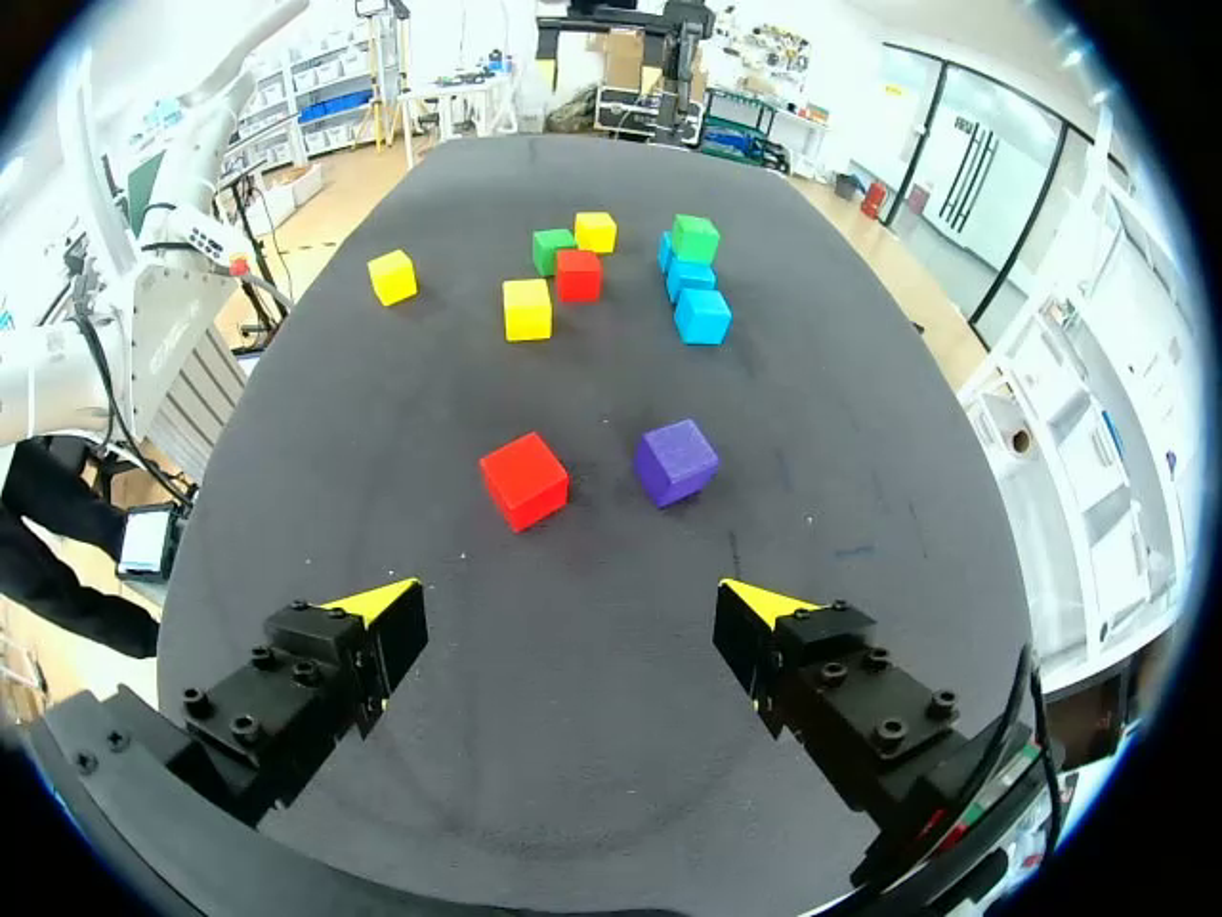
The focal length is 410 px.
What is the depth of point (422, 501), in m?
0.198
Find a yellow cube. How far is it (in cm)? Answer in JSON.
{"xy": [392, 272], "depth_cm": 26.4}
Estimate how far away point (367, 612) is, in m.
0.082
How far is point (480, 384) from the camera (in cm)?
24.4
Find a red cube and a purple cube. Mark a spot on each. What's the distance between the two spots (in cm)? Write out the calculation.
Red cube: at (524, 476), depth ≈ 17.7 cm
Purple cube: at (676, 463), depth ≈ 18.6 cm
Offset in the image plane ≈ 7.0 cm
Depth offset = 18.6 - 17.7 = 0.9 cm
Straight-line distance = √(offset in the image plane² + depth offset²) = √(7.0² + 0.9²) = 7.1 cm
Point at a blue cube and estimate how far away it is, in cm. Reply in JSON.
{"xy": [701, 316], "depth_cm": 26.0}
